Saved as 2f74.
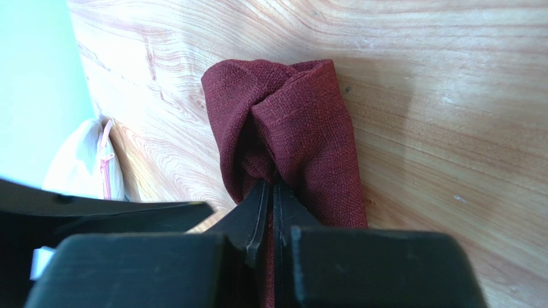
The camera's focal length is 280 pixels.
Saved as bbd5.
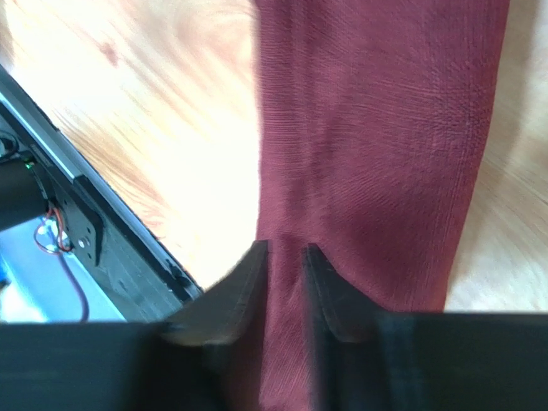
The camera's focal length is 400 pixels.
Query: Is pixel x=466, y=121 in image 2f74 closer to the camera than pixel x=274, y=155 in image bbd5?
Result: yep
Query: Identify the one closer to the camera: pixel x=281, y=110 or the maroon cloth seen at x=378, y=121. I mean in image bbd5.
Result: the maroon cloth seen at x=378, y=121
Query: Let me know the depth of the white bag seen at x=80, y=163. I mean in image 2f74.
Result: 426 millimetres
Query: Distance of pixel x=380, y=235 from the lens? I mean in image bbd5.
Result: 156 millimetres
